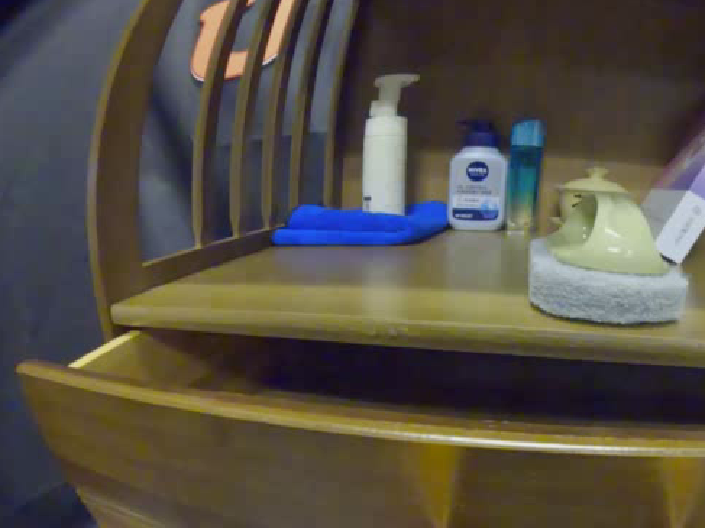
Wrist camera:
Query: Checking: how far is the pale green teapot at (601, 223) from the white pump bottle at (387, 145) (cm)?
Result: 31.9
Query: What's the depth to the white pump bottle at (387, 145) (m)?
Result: 0.472
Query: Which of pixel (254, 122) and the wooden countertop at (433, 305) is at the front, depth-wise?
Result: wooden countertop at (433, 305)
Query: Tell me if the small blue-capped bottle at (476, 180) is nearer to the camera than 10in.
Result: no
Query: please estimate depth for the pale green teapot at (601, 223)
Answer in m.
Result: 0.186
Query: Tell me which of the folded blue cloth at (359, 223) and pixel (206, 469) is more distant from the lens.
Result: folded blue cloth at (359, 223)
